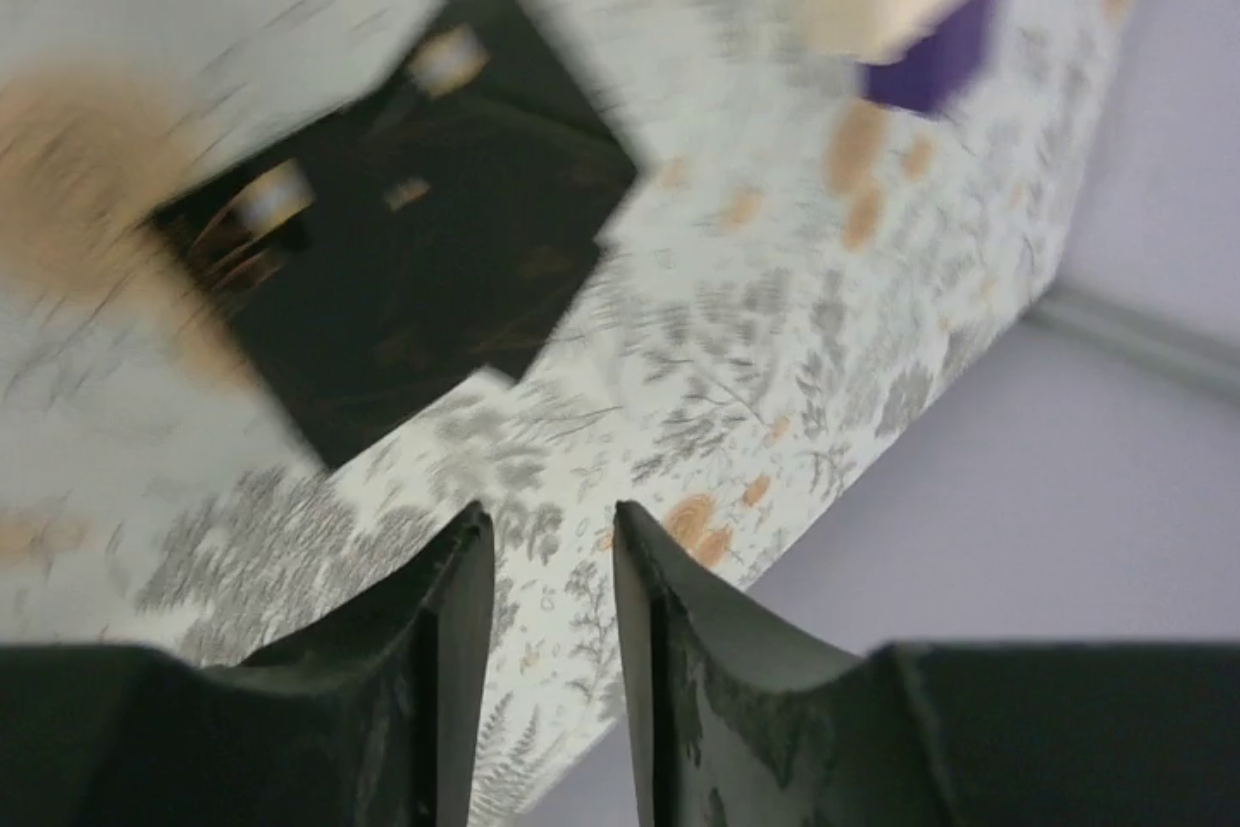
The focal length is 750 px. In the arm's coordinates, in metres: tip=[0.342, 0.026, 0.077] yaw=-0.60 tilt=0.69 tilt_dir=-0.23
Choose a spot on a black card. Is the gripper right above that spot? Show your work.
Black card: at (390, 250)
Going straight down, the gripper lands at: (375, 353)
Error right in the picture ~ 0.008 m
Error up in the picture ~ 0.027 m
Picture right, in the arm's axes = (cos(yaw), sin(yaw)) = (cos(-0.60), sin(-0.60)) = (0.825, -0.565)
Picture up, in the arm's axes = (-sin(yaw), cos(yaw)) = (0.565, 0.825)
Move = error right * picture right + error up * picture up = 0.008 * (0.825, -0.565) + 0.027 * (0.565, 0.825) = (0.022, 0.018) m
New position = tip + move = (0.342, 0.026) + (0.022, 0.018) = (0.364, 0.044) m
Distance to move = sqrt(0.022**2 + 0.018**2) = 0.028 m
Lined up (within 0.02 m)? 0.028 >= 0.02, so no
